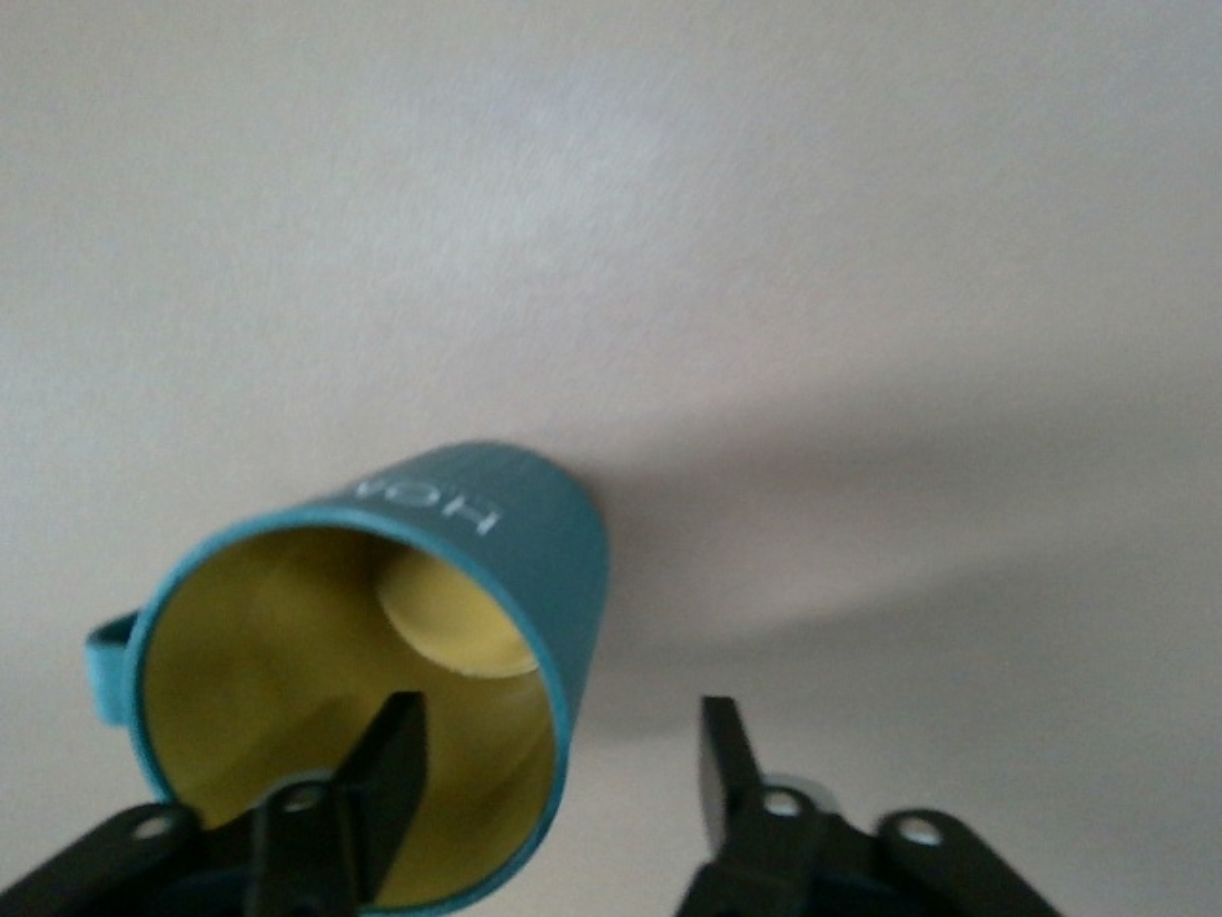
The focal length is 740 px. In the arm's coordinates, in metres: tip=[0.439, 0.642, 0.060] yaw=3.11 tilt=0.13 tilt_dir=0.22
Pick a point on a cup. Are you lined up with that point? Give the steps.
Cup: at (214, 696)
Going straight down, the gripper lands at: (567, 730)
Error right in the image ≈ -0.074 m
Error up in the image ≈ 0.011 m
Image right, in the arm's axes = (cos(yaw), sin(yaw)) = (cos(3.11), sin(3.11)) = (-1.000, 0.032)
Image up, in the arm's axes = (-sin(yaw), cos(yaw)) = (-0.032, -1.000)
Move = error right · image right + error up · image up = -0.074 · (-1.000, 0.032) + 0.011 · (-0.032, -1.000) = (0.074, -0.013) m
New position = tip + move = (0.439, 0.642) + (0.074, -0.013) = (0.513, 0.629) m
Distance to move = √(0.074² + (-0.013)²) = 0.075 m
Lined up (within 0.02 m)? 0.075 ≥ 0.02, so no
